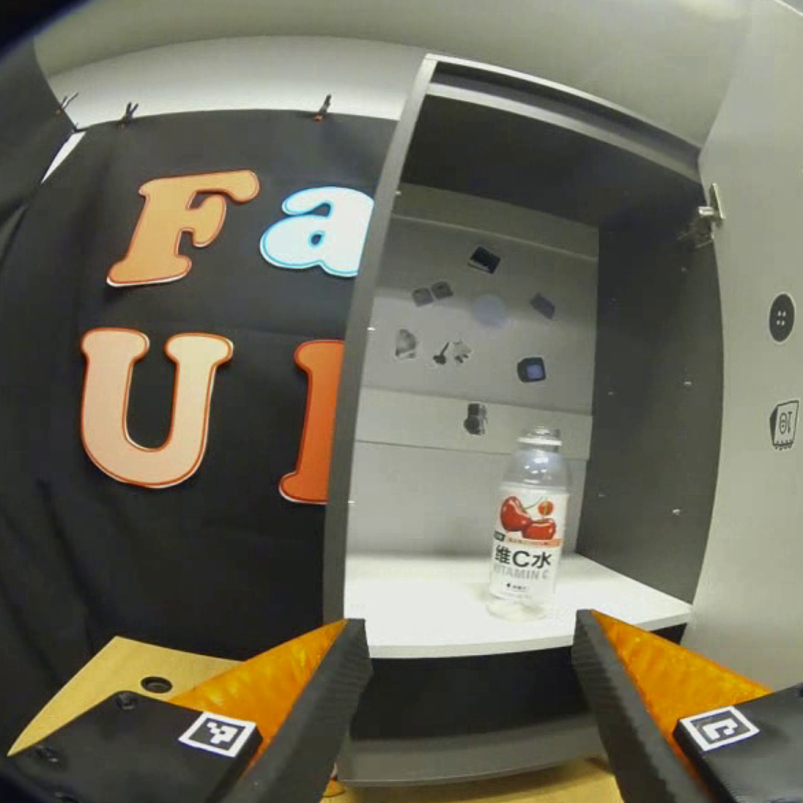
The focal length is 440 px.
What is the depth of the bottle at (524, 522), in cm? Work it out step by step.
Actual size ≈ 6.2 cm
Endpoints: (497, 520), (565, 526)
Size in the image = √((565 − 497)² + (526 − 520)²) = 68 px
Depth = focal length × actual size / size in the image = 440 × 6.2 / 68 = 40.1 cm
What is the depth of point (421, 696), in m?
0.454
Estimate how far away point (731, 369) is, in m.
0.389
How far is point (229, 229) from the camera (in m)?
0.708
